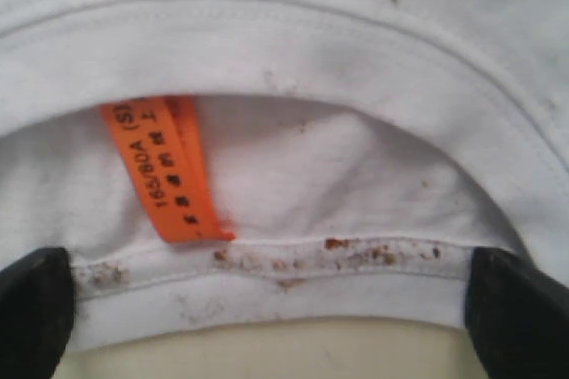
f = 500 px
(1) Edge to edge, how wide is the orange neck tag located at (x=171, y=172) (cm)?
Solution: 1.6 centimeters
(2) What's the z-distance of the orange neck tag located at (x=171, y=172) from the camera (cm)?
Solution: 10.2 centimeters
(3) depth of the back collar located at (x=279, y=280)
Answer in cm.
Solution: 11.6 centimeters
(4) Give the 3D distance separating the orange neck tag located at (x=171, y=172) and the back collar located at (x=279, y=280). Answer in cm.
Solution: 3.6 centimeters
